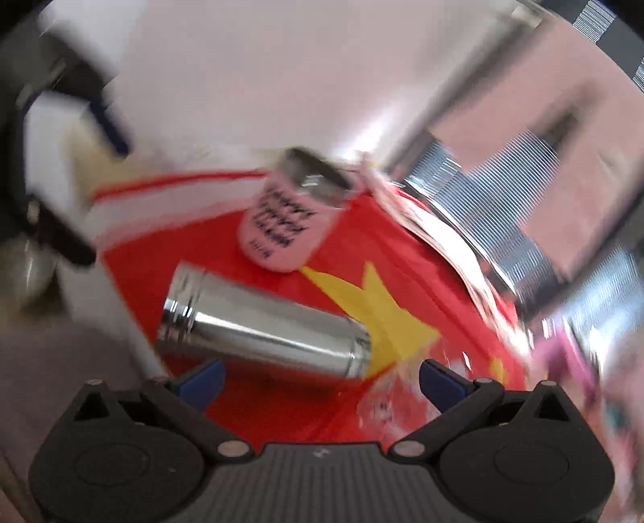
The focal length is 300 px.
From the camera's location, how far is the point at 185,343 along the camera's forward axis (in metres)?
0.164

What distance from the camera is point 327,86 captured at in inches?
20.98

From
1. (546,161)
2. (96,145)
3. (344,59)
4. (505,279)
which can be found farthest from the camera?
(505,279)

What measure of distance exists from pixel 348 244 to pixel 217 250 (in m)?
0.224

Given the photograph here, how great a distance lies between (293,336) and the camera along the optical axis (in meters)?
0.192

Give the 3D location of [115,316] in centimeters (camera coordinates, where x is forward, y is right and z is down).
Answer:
(17.9, -15.3, 2.1)

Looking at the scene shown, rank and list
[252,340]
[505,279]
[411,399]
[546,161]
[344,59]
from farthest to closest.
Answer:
[505,279] → [546,161] → [344,59] → [411,399] → [252,340]

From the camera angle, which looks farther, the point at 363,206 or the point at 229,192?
the point at 363,206

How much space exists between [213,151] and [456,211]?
725 millimetres

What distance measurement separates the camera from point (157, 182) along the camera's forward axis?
296mm

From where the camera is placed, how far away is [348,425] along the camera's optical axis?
0.234 m

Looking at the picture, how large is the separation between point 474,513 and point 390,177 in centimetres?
95.5

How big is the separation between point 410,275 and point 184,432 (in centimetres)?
49.0

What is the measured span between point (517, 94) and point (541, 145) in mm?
169

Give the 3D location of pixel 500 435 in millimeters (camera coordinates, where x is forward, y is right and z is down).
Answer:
(55, 41, 34)

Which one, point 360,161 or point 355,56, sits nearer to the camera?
point 355,56

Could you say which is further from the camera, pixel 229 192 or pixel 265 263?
pixel 229 192

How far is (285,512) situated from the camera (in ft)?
0.125

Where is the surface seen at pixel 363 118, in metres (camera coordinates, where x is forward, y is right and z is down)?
(0.738, 0.108, -0.474)

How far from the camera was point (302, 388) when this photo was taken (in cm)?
23.6

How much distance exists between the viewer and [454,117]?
26.15 inches

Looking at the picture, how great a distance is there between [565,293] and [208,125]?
1.011 metres

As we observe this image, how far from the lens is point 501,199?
0.751 metres
